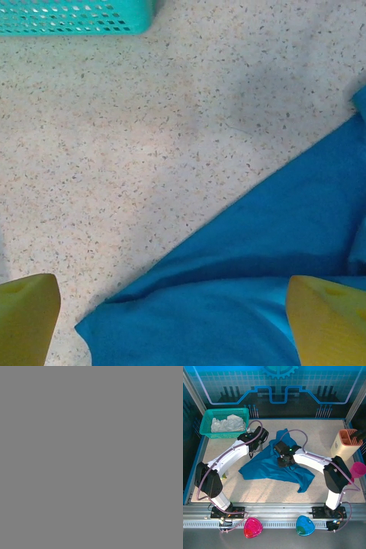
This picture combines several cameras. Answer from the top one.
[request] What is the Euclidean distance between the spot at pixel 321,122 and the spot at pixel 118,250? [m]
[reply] approx. 0.215 m
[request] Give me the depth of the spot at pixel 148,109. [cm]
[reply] approx. 29.2 cm
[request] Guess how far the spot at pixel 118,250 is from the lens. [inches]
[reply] approx. 10.8 in
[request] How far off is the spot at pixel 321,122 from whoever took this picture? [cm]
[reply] approx. 26.4 cm
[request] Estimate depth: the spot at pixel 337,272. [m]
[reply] approx. 0.240 m
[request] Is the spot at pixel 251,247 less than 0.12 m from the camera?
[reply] no
